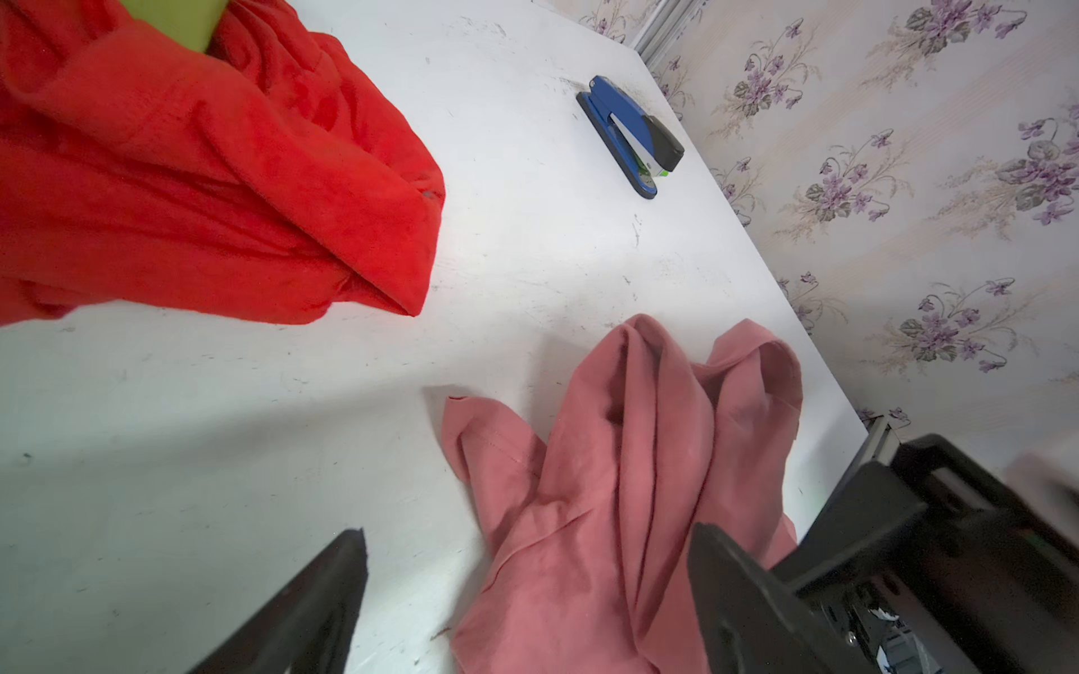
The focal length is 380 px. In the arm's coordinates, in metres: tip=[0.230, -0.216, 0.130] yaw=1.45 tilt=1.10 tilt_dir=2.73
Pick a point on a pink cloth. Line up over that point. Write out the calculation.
Pink cloth: at (631, 467)
Where the gripper would land: (408, 569)
Error right in the picture ≈ 0.092 m
Error up in the picture ≈ 0.041 m
Picture right, in the arm's axes = (cos(yaw), sin(yaw)) = (cos(1.45), sin(1.45)) = (0.121, 0.993)
Picture up, in the arm's axes = (-sin(yaw), cos(yaw)) = (-0.993, 0.121)
Move = error right × picture right + error up × picture up = 0.092 × (0.121, 0.993) + 0.041 × (-0.993, 0.121) = (-0.030, 0.096) m
Goal = tip + move = (0.230, -0.216) + (-0.030, 0.096) = (0.200, -0.120) m
Length of the move = √((-0.030)² + 0.096²) = 0.101 m
Lined up before moving (within 0.02 m)? 0.101 ≥ 0.02, so no
